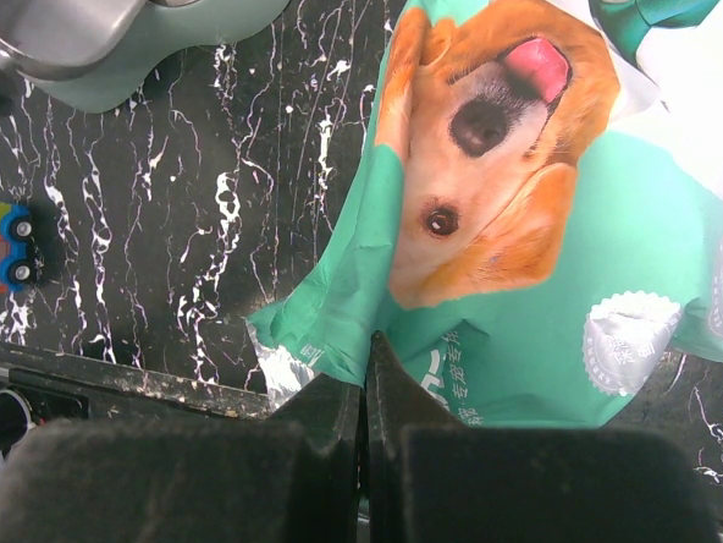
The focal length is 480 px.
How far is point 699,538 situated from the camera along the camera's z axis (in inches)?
1.11

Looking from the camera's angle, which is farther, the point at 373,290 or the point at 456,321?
the point at 456,321

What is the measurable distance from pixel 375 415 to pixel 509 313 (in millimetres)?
85

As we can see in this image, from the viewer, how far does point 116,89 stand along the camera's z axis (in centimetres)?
44.3

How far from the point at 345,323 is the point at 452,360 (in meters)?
0.060

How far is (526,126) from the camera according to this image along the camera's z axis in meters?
0.157

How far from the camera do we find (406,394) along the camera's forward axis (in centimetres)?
9.4

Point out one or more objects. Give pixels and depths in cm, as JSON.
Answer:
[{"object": "bag", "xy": [529, 262], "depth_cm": 15.3}]

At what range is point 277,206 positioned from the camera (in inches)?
16.54

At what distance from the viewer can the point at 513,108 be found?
0.158 meters

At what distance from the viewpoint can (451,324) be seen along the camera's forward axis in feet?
0.499

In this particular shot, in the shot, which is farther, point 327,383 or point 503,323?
point 503,323

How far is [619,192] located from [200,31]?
37.3cm

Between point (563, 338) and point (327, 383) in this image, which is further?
point (563, 338)

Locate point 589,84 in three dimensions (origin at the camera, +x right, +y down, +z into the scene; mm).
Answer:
(75, -61, 156)

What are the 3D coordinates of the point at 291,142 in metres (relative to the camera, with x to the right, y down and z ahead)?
(-0.059, -0.109, 0.409)

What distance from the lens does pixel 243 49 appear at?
0.414 meters

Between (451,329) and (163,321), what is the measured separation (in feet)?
1.315
